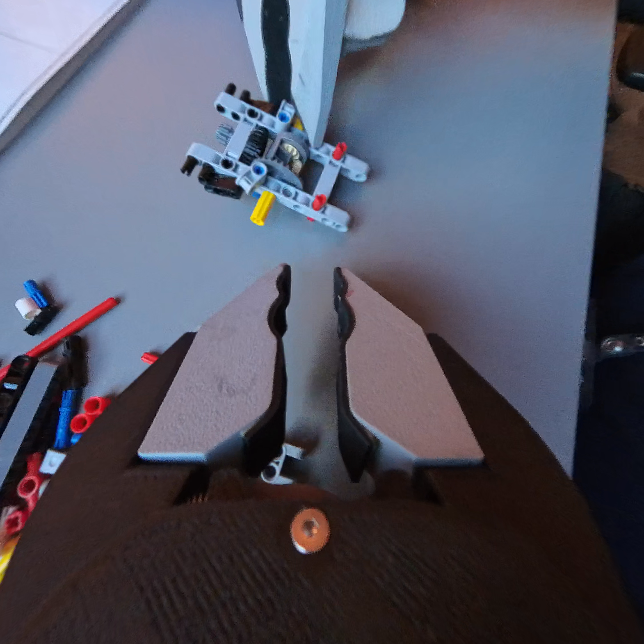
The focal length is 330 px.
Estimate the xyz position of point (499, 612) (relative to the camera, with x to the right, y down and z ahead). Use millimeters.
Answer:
(22, 37, 46)

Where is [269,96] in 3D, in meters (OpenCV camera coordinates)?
(-0.029, -0.121, 0.167)

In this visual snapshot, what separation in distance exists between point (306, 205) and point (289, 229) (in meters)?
0.018

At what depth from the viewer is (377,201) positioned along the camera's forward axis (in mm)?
186

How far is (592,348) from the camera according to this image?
0.699 feet

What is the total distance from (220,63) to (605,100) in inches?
10.24

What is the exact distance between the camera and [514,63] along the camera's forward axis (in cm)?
22.3

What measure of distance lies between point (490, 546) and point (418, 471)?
0.053 ft

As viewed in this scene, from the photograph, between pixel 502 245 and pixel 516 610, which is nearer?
pixel 516 610

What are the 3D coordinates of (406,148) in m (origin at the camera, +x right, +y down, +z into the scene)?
(0.051, -0.108, 0.198)

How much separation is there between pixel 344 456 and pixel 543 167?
217 millimetres

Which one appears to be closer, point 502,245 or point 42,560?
point 42,560

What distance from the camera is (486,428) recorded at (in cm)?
7.2

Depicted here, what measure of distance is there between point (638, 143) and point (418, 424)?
5.283ft

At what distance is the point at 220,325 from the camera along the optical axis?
9.7 cm

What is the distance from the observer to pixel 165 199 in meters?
0.177

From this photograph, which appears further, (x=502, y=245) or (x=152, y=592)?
(x=502, y=245)

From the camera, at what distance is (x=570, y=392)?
16.4 cm

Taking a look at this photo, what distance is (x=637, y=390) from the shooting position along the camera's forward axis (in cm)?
18.9

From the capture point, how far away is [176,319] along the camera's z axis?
6.31 inches

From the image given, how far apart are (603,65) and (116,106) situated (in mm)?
332
